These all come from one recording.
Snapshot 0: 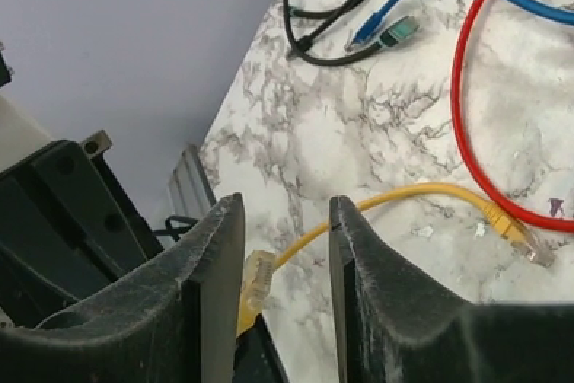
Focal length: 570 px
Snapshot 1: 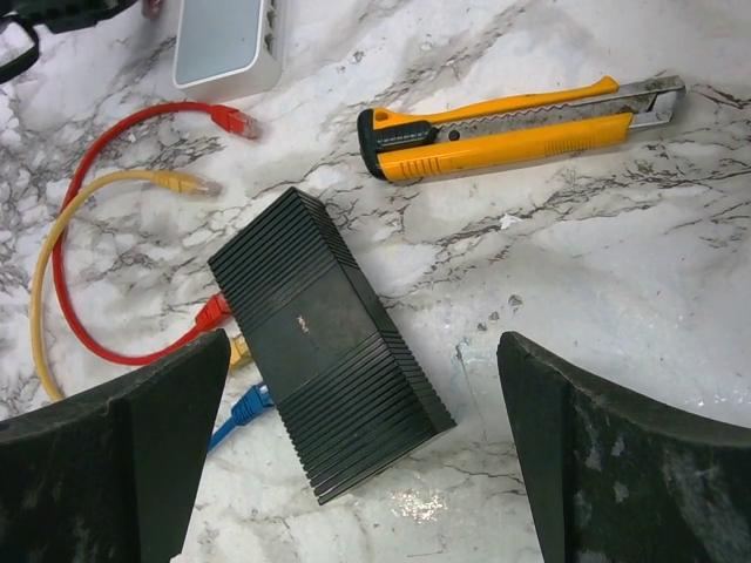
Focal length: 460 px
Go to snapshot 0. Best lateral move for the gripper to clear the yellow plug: left.
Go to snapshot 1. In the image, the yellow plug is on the left.
